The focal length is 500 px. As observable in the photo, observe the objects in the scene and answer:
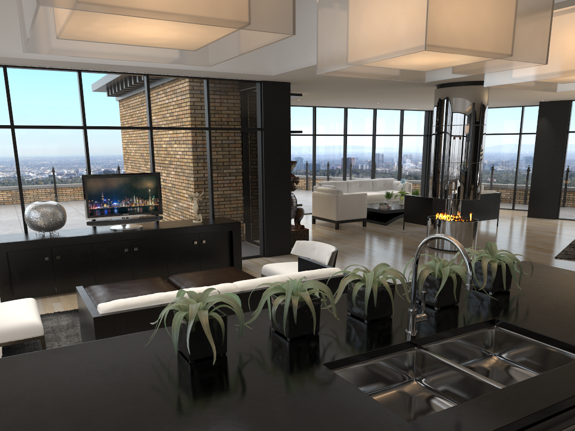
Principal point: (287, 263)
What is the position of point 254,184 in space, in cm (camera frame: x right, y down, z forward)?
(-53, -124, 785)

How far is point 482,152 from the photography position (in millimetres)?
7986

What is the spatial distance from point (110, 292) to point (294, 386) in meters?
3.48

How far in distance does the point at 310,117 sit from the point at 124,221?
7.42 m

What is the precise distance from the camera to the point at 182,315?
1.63m

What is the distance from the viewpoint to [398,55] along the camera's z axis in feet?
4.73

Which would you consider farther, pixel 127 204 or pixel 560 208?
pixel 560 208

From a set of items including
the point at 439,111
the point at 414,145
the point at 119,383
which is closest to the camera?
the point at 119,383

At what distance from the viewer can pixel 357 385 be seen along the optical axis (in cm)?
178

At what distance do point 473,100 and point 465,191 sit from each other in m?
1.42

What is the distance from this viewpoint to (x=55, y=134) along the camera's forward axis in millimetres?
6323

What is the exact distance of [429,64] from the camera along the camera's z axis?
1.78 meters

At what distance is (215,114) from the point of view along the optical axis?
7.31 m

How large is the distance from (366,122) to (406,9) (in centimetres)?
1266

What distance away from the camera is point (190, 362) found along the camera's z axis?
170cm

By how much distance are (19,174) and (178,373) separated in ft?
18.5

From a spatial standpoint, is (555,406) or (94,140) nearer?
(555,406)

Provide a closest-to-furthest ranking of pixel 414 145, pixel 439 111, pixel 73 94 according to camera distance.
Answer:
pixel 73 94, pixel 439 111, pixel 414 145

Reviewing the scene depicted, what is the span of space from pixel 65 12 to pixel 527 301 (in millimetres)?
2162

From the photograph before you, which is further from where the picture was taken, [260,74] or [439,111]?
[439,111]

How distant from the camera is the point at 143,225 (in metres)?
6.69

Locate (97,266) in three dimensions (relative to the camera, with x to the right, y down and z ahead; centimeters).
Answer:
(-239, 4, 623)

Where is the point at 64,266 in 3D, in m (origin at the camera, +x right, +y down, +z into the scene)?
(-2.72, 0.04, 6.03)
